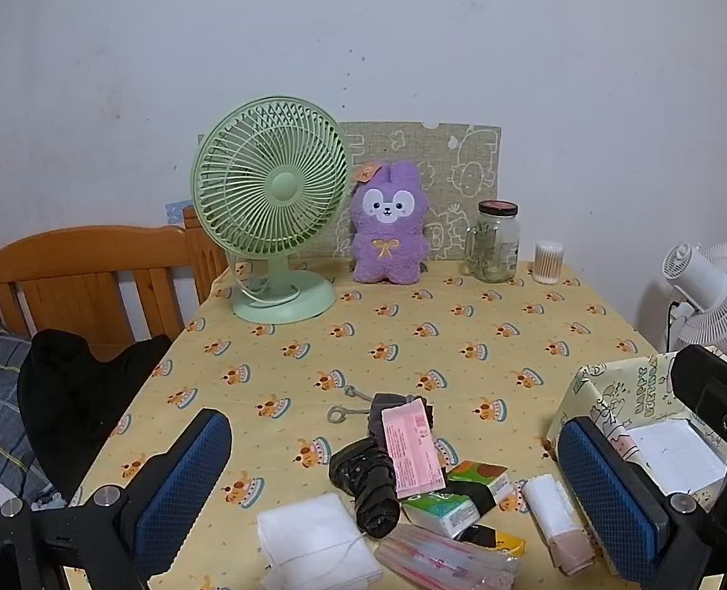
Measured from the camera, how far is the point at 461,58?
0.623m

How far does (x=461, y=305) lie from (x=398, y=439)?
1.094 ft

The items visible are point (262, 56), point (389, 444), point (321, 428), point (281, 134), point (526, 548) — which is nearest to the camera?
point (526, 548)

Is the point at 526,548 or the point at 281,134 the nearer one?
the point at 526,548

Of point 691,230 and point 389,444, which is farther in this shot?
point 691,230

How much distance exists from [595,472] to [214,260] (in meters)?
0.782

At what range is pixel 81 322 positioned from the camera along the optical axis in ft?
2.721

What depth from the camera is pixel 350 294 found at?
66.3cm

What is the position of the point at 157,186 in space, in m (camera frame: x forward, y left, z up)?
(0.726, 0.434, 0.225)

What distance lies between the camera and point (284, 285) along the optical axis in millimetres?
625

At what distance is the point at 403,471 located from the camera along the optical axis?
0.295 metres

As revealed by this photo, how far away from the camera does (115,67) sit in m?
0.612

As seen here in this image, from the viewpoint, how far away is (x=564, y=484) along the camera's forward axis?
28.8 cm

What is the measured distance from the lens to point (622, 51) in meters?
0.581

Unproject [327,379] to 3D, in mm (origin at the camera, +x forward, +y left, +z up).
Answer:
(453, 42, -98)

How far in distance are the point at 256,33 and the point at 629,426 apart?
0.830m

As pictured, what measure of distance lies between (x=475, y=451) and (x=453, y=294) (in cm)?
34.6

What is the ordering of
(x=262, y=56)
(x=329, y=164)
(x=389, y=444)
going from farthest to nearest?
(x=262, y=56) → (x=329, y=164) → (x=389, y=444)

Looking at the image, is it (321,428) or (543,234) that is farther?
(543,234)

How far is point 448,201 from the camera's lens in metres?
0.742

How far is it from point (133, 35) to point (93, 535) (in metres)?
0.900

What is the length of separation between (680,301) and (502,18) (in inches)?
27.76

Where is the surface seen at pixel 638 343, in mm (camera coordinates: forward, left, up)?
(476, -403, -71)
